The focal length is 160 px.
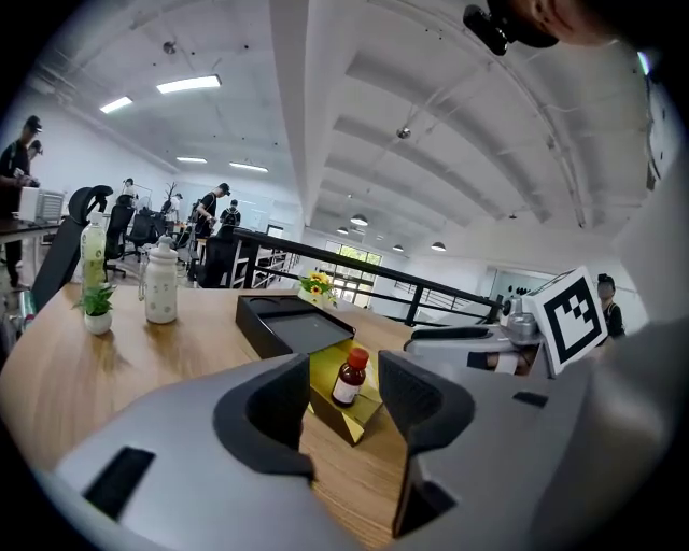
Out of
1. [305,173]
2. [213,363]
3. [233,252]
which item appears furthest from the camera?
[305,173]

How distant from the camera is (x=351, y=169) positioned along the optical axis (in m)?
3.861

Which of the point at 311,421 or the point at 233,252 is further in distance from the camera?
the point at 233,252

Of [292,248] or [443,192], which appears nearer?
[292,248]

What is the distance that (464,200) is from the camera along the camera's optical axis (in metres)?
3.634

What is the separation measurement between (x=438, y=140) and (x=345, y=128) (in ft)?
5.849

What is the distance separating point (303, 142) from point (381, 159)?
8.262 ft

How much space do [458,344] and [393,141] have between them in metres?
3.707

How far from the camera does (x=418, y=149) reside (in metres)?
2.614

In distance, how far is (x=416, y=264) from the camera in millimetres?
5774

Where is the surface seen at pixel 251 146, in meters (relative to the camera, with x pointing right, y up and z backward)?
(-2.600, 3.604, -3.462)

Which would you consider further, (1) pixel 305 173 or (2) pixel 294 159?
(1) pixel 305 173

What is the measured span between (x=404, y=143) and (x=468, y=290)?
492.2cm

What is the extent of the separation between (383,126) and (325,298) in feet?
11.062

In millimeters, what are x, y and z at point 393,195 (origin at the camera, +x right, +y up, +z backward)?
(1481, 2458, -4551)

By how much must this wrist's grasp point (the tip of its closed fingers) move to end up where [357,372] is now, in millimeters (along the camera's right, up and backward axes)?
(12, -97, -120)

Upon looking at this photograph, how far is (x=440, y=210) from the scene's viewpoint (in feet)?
14.248

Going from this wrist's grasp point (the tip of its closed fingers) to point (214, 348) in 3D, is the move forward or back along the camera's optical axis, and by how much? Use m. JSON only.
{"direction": "forward", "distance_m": 0.154}

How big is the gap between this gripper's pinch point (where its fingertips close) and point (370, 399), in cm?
22.5

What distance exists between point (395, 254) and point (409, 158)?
3461 millimetres

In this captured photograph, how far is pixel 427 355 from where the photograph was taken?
0.136 meters

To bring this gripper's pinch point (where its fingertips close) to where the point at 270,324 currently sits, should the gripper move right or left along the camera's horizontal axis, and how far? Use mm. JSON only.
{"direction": "left", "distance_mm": 168}

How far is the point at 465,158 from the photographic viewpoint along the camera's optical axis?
233.9 cm

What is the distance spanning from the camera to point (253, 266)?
1.041m

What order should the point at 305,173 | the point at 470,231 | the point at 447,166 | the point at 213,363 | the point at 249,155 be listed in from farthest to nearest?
the point at 470,231
the point at 249,155
the point at 447,166
the point at 305,173
the point at 213,363

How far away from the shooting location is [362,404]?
23.8 cm

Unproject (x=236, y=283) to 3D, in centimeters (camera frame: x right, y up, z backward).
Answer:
(-84.6, -6.0, -113.6)
